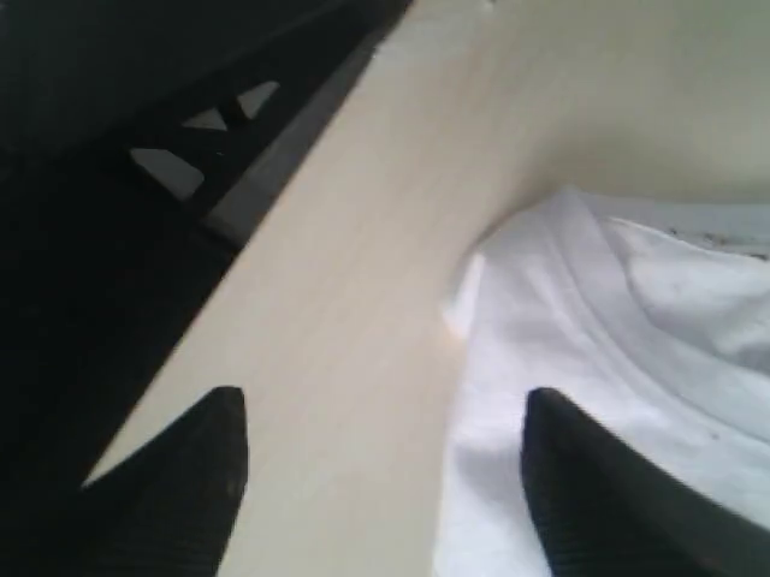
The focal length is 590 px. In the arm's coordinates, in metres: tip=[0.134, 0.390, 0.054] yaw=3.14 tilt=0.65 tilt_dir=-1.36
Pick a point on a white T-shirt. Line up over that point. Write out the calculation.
White T-shirt: at (627, 305)
Where the gripper would land: (419, 432)
Error right in the picture ≈ 0.065 m
Error up in the picture ≈ 0.038 m
Picture right, in the arm's axes = (cos(yaw), sin(yaw)) = (cos(3.14), sin(3.14)) = (-1.000, 0.002)
Picture up, in the arm's axes = (-sin(yaw), cos(yaw)) = (-0.002, -1.000)
Move = error right × picture right + error up × picture up = 0.065 × (-1.000, 0.002) + 0.038 × (-0.002, -1.000) = (-0.065, -0.038) m
New position = tip + move = (0.134, 0.390) + (-0.065, -0.038) = (0.069, 0.352) m
Length of the move = √((-0.065)² + (-0.038)²) = 0.075 m
Lined up already (within 0.02 m)? 0.075 ≥ 0.02, so no
